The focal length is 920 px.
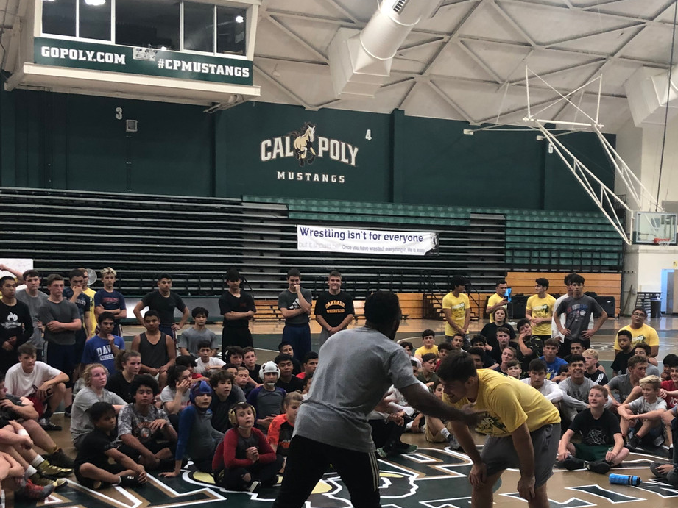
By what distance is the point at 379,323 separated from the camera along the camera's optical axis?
4.72 meters

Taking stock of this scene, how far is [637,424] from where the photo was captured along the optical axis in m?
9.20

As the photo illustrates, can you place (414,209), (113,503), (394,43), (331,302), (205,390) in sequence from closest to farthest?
1. (113,503)
2. (205,390)
3. (331,302)
4. (394,43)
5. (414,209)

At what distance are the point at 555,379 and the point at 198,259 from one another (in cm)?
1505

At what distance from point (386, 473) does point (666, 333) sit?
50.1 feet

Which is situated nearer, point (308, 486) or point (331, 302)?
point (308, 486)

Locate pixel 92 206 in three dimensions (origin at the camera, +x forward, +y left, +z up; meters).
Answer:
(22.56, 5.84, 1.08)

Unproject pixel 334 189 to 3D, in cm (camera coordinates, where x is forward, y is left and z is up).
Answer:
(2594, 11, 176)

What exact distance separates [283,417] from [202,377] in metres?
1.38

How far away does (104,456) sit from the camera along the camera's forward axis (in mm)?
7541

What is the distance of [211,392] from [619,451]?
378cm

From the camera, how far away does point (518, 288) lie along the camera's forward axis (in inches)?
1072

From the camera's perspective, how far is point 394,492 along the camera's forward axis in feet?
24.5

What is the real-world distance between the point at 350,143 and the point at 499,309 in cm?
1455

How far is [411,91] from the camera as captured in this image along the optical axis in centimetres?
2607

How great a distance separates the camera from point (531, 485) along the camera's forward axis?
200 inches

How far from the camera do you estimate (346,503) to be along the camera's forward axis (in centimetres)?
705

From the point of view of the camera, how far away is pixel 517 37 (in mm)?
24251

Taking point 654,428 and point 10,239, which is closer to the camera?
point 654,428

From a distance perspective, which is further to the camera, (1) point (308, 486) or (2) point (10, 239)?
(2) point (10, 239)

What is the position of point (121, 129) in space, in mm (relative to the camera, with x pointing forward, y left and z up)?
(23292, 5290, 3002)

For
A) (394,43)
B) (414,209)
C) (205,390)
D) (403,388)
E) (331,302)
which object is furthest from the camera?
(414,209)

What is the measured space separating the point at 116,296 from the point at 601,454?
6.03 m
